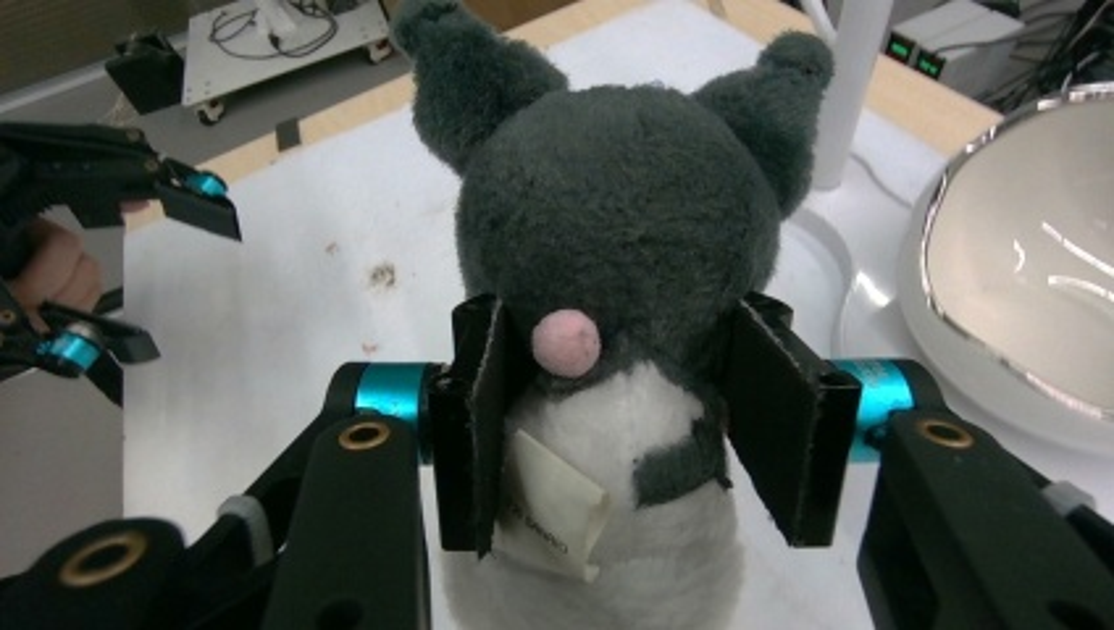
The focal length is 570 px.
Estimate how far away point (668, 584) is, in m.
0.086
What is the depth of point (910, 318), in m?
0.229
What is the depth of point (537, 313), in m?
0.091
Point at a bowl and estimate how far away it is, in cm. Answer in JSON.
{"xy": [1039, 292], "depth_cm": 24.6}
